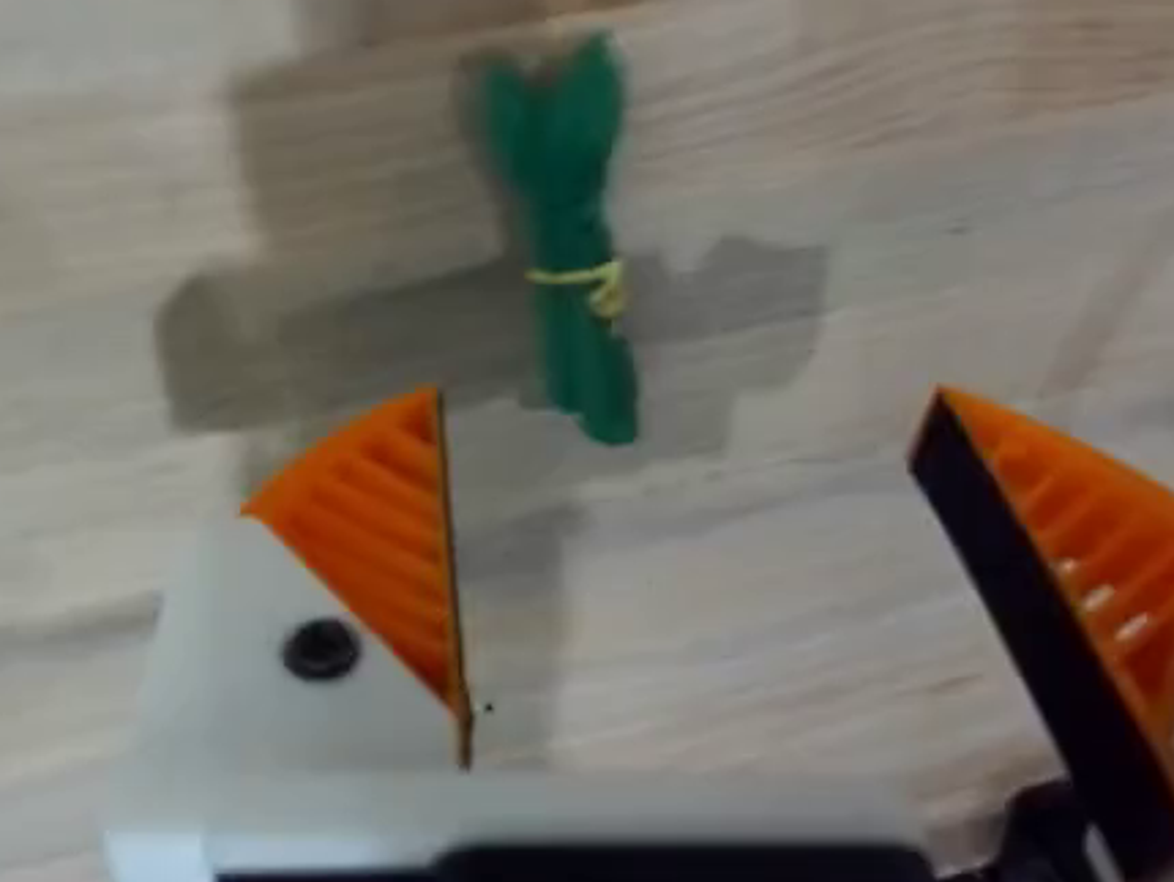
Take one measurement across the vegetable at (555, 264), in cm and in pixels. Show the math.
Physical size ~ 9.4 cm
Edges: (545, 55), (562, 410)
Size in the image = sqrt((562 - 545)**2 + (410 - 55)**2) = 355 px
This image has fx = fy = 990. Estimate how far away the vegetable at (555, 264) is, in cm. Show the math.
Distance from the camera = focal length * physical size / size in the image = 990 * 9.4 / 355 = 26.2 cm
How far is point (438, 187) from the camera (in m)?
0.26
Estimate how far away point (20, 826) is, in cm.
29.7
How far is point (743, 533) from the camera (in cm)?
31.5
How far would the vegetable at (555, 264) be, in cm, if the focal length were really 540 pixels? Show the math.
Distance from the camera = focal length * physical size / size in the image = 540 * 9.4 / 355 = 14.3 cm
